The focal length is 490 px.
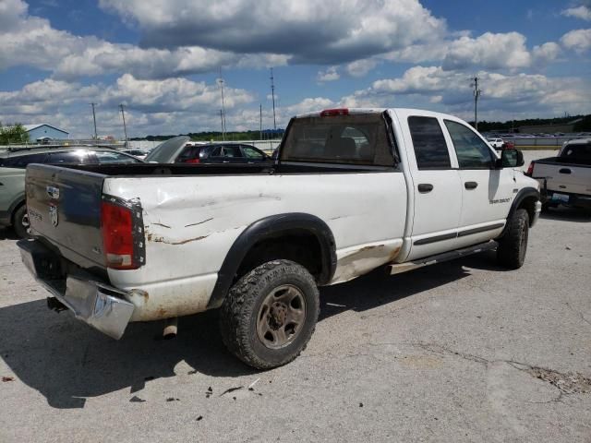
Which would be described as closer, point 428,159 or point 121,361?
point 121,361

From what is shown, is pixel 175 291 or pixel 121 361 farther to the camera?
pixel 121 361

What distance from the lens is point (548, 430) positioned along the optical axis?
2.86 m

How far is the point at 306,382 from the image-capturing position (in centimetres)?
342

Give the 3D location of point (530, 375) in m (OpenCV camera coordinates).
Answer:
(1.67, 1.09, 3.52)

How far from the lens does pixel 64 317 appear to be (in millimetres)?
4613

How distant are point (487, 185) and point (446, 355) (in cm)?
236

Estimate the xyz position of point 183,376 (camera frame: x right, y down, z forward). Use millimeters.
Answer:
(-801, 1104, 3531)

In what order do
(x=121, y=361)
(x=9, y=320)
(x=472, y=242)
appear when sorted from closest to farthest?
1. (x=121, y=361)
2. (x=9, y=320)
3. (x=472, y=242)

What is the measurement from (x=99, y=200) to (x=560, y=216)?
1057 centimetres

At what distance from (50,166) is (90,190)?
906mm

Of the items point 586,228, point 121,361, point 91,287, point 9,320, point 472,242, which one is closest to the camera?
point 91,287

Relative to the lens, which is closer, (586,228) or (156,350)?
(156,350)

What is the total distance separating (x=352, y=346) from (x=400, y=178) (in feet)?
5.03

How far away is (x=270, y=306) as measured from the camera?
140 inches

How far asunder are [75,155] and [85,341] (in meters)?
5.71

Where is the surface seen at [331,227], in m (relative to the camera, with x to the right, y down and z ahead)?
(0.28, 0.05, 3.84)

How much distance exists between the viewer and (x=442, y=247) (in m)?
5.02

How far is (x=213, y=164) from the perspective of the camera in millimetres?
5203

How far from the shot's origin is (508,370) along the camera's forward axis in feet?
11.8

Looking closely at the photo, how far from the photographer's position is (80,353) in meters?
3.89

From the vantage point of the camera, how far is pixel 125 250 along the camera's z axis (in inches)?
111

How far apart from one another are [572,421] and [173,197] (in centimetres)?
272
